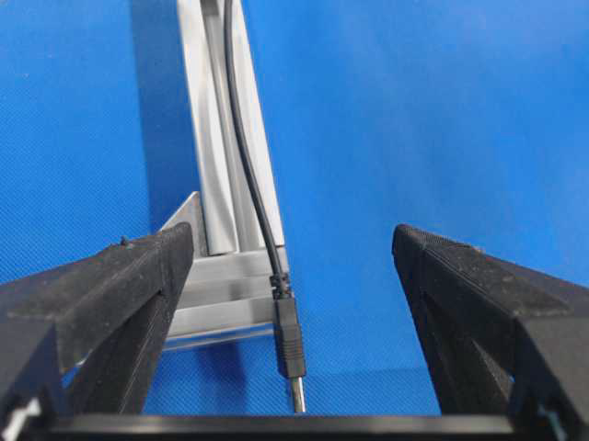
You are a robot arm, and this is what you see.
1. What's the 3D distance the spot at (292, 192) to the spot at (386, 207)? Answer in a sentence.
The spot at (292, 192) and the spot at (386, 207) are 4.5 centimeters apart.
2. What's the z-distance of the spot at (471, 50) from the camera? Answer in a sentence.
Looking through the camera, the spot at (471, 50) is about 31.4 centimeters away.
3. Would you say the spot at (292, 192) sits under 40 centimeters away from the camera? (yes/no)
yes
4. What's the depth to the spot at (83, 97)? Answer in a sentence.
In this image, the depth of the spot at (83, 97) is roughly 27.5 centimeters.
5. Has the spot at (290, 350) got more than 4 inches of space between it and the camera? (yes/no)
yes
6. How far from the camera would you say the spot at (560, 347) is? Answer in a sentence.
The distance between the lens and the spot at (560, 347) is 7.8 centimeters.
